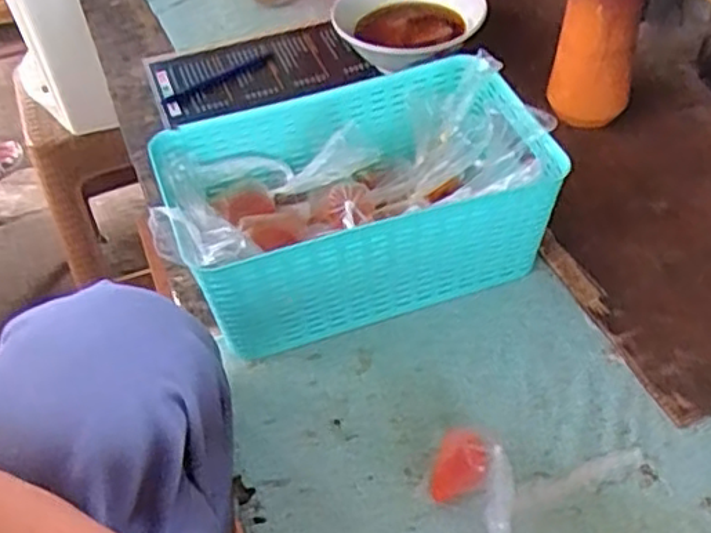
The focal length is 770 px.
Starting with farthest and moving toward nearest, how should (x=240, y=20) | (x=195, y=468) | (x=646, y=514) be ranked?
(x=240, y=20)
(x=646, y=514)
(x=195, y=468)

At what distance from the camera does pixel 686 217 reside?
65.2 centimetres

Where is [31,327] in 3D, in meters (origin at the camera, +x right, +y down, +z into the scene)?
(-0.158, 0.030, 0.382)

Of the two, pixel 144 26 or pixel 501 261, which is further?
pixel 144 26

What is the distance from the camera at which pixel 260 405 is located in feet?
1.83

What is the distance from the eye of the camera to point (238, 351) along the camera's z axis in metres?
0.58

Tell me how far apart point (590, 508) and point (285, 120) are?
375mm

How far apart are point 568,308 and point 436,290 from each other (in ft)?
0.34

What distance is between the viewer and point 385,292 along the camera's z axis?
1.910 ft

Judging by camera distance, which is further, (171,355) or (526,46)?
(526,46)

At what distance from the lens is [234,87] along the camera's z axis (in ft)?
2.78

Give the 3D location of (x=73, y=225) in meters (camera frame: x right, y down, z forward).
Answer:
(-0.544, -0.078, 1.517)

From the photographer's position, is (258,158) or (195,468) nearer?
(195,468)

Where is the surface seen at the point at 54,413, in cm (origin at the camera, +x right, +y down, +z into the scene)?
(-13.8, 6.8, 35.8)

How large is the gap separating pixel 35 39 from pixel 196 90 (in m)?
0.56

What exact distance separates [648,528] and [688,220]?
29.0 cm

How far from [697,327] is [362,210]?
0.27 metres

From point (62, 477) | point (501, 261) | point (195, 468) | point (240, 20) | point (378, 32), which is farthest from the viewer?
point (240, 20)

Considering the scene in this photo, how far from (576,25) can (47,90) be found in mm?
936

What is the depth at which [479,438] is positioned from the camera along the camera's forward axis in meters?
0.48

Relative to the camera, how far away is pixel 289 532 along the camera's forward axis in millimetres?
491

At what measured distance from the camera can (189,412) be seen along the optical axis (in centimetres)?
38.5

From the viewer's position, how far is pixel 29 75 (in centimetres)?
132.7
